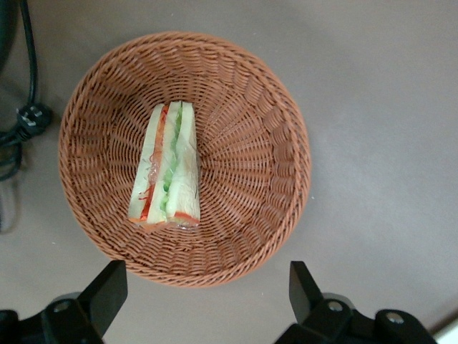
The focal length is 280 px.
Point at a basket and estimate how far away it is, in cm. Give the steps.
Location: (250, 144)
Opposite edges: (59, 153), (311, 165)
Span in pixels = sqrt((311 - 59)**2 + (165 - 153)**2) = 252 px
True span ~ 28.9 cm
Distance = focal length * true span / span in pixels = 280 * 28.9 / 252 = 32.1 cm
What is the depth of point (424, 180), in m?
0.341
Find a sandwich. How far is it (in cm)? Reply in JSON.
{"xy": [166, 171], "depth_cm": 27.1}
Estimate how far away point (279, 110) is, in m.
0.293
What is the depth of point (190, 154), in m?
0.298
